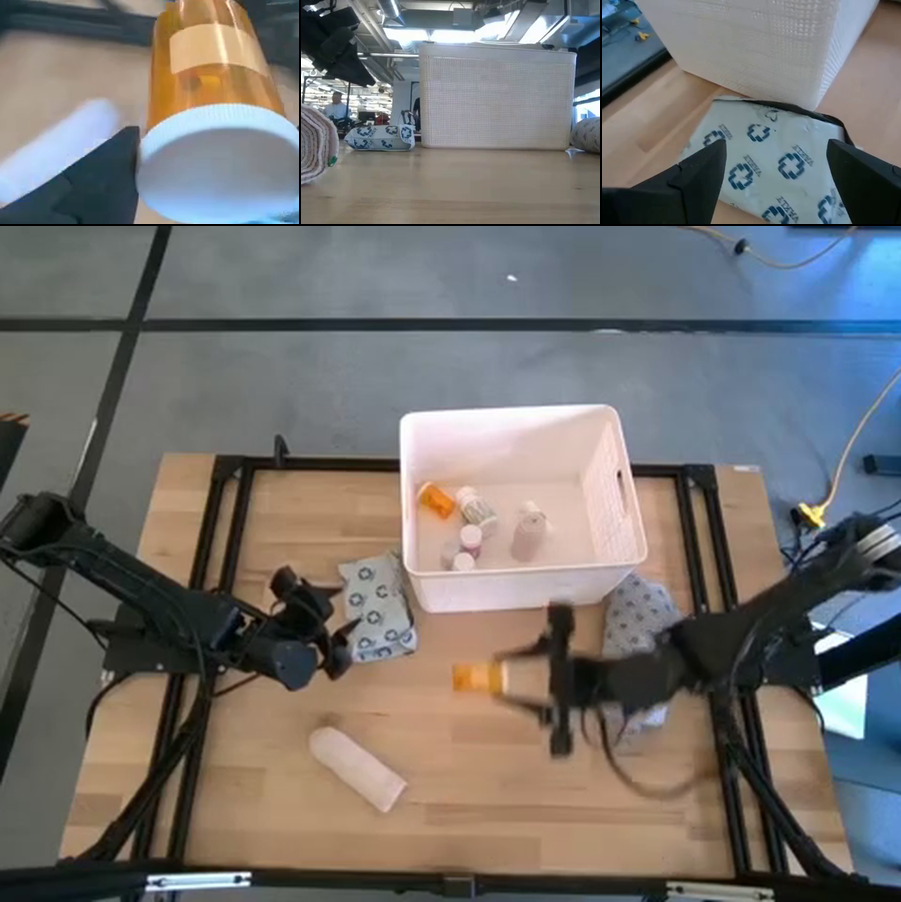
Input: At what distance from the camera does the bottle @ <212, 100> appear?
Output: It's about 8.3 cm away.
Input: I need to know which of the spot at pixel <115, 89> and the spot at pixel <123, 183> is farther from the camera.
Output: The spot at pixel <115, 89>, by depth.
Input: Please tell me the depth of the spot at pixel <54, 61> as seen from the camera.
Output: I'd estimate 56.2 cm.
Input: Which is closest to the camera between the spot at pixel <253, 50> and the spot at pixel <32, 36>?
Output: The nearer one is the spot at pixel <253, 50>.
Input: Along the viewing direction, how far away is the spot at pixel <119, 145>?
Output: The spot at pixel <119, 145> sits about 9.2 cm away.
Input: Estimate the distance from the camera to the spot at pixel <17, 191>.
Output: Maybe 35.4 cm.
